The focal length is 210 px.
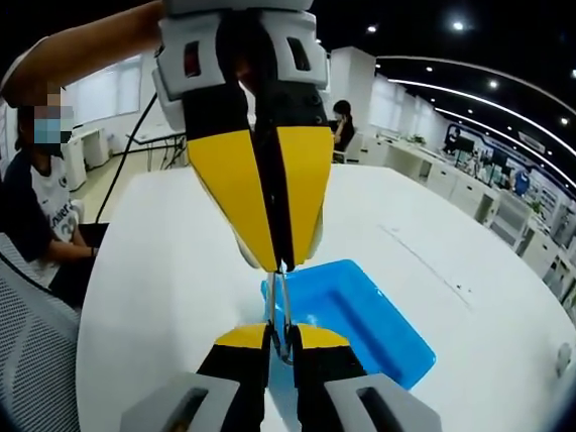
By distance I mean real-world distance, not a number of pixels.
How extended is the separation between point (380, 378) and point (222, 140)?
0.310 ft

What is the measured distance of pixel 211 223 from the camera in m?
0.378

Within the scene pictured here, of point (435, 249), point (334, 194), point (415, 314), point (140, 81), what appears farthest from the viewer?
point (140, 81)

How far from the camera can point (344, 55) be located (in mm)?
3306

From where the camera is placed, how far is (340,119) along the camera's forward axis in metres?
2.184

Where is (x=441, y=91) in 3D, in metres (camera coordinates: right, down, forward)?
(3.872, -3.231, 3.668)

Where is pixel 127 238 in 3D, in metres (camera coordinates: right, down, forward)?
(-0.282, 0.036, 0.298)

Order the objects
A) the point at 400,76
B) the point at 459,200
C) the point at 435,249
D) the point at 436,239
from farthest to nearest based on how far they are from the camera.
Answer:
the point at 400,76
the point at 459,200
the point at 436,239
the point at 435,249

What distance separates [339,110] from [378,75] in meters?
3.110

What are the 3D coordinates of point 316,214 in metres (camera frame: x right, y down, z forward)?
(0.009, -0.001, 0.071)

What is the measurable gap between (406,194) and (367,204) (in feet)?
0.915

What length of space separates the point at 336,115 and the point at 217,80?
2.485 metres

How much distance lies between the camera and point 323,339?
8.3cm

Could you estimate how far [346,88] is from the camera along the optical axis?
11.632ft

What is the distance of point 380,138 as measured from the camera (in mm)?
3007

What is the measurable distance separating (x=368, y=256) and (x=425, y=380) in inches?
9.13

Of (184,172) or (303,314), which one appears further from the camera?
(184,172)

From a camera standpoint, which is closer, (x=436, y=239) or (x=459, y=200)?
(x=436, y=239)

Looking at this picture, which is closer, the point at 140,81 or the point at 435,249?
the point at 435,249

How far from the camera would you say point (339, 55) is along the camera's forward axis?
340.1cm

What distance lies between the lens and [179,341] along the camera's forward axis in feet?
0.574

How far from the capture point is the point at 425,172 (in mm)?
3265

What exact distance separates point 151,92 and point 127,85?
61.5cm
